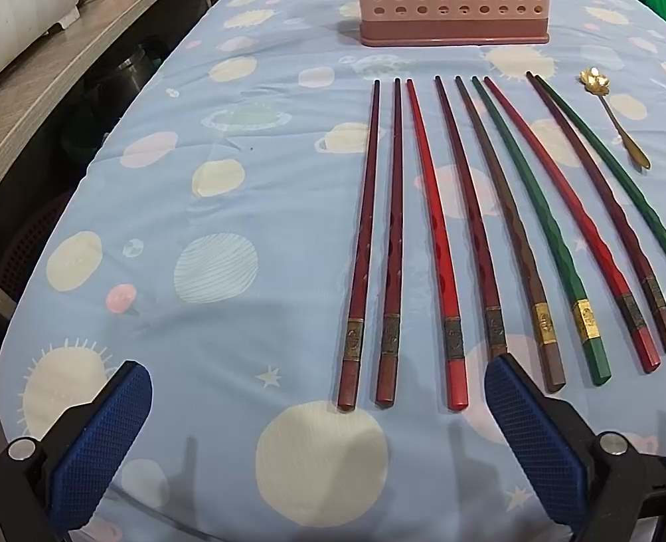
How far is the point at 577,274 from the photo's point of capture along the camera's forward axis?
0.173 metres

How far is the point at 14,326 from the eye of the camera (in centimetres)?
20.2

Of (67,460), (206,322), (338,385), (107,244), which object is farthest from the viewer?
(107,244)

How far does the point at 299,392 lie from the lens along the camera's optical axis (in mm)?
167

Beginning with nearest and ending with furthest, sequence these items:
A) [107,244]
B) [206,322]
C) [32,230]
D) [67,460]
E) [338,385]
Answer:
[67,460] < [338,385] < [206,322] < [107,244] < [32,230]

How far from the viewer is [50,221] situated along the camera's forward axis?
0.551 meters

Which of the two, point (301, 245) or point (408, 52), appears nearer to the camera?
point (301, 245)

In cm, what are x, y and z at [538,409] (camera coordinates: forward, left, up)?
(8.6, -5.0, -3.4)

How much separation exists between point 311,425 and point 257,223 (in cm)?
11.4

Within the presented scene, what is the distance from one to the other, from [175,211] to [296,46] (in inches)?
8.51

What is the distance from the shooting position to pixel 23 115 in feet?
0.734

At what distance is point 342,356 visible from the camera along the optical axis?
0.570 feet

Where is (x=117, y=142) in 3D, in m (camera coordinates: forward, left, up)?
(0.297, 0.181, 0.106)

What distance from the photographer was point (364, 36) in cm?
32.7

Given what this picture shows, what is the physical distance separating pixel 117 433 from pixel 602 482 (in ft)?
0.378

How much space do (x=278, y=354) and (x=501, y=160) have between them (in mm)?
170

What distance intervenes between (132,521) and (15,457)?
0.105 metres

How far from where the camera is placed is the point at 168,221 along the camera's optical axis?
0.765ft

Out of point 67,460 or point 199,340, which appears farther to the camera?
point 199,340

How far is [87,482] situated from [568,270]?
0.668 feet

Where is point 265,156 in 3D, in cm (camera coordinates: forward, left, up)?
(25.4, 4.4, 7.3)

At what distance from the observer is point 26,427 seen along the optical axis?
163mm

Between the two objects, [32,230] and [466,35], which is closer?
[466,35]
